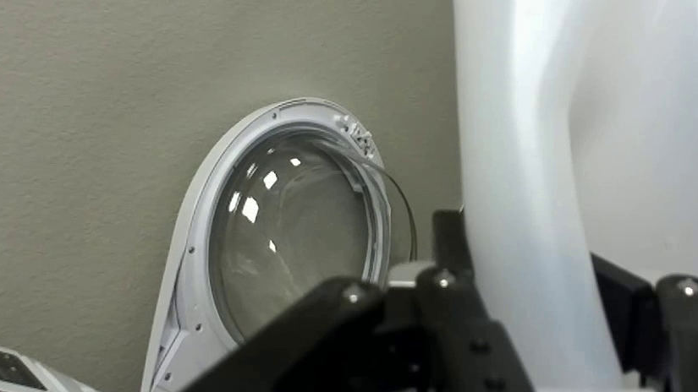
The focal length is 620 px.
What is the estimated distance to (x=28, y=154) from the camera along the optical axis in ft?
2.521

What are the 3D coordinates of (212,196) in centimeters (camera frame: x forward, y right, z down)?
(87.4, -18.9, 0.0)

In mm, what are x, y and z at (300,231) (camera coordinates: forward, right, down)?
(1006, -77, 58)

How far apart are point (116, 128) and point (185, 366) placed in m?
0.329

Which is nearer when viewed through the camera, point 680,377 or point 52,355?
point 680,377

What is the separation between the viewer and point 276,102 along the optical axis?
0.990 metres

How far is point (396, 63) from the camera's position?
1153 millimetres

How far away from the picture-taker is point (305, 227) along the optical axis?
101.8 cm

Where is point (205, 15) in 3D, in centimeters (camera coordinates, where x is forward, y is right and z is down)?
(89.6, -20.6, -26.0)

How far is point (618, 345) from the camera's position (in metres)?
0.130

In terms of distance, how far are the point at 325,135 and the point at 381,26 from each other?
25.3 centimetres

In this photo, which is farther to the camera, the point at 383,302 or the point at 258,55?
the point at 258,55

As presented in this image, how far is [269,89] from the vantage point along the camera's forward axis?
38.55 inches

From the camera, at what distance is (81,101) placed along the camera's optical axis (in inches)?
31.59

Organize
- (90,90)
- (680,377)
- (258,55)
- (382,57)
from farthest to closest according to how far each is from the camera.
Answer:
(382,57), (258,55), (90,90), (680,377)

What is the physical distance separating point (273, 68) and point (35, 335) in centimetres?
50.2

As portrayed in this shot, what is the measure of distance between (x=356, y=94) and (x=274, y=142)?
0.202 m

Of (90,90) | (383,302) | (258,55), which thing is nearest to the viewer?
(383,302)

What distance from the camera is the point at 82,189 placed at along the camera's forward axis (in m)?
0.814

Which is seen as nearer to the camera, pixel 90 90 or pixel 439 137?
pixel 90 90

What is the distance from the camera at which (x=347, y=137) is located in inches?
41.00

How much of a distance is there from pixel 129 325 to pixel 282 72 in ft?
1.448

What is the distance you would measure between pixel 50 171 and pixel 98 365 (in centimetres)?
26.8
